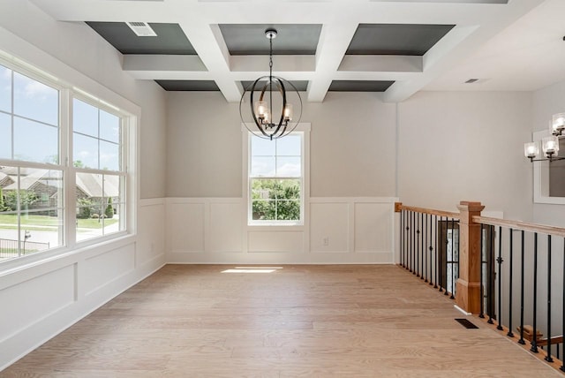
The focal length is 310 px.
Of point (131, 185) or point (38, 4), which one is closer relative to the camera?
point (38, 4)

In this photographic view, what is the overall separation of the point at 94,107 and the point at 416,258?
4666 mm

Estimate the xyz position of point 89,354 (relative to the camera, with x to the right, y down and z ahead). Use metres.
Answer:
(-1.36, 1.17, 2.16)

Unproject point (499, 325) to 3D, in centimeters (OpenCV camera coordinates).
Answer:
(178, 112, 252)

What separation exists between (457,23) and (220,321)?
10.5 ft

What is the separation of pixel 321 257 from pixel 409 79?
2785 mm

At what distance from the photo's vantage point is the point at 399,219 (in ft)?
15.6

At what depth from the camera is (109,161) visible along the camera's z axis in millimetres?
3383

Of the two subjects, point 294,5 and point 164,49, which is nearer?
point 294,5

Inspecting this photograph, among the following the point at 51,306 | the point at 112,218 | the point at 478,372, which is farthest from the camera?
the point at 112,218

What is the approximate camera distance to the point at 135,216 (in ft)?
12.3

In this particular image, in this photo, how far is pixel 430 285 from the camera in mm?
3678

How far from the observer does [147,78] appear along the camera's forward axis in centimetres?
375

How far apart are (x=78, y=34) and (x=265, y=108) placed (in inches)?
69.4

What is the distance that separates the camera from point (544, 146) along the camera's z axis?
3.45 metres

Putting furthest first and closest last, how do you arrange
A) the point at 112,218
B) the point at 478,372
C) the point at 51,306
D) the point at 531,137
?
the point at 531,137 > the point at 112,218 > the point at 51,306 > the point at 478,372

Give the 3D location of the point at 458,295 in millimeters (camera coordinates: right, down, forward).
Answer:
(1712, 1034, 2980)

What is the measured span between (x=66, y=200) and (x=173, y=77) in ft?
6.25

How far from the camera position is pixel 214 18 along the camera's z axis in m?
2.48

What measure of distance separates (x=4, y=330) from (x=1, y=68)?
68.4 inches

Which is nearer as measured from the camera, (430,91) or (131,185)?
(131,185)

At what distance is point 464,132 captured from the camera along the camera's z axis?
188 inches

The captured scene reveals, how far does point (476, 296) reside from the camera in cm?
285
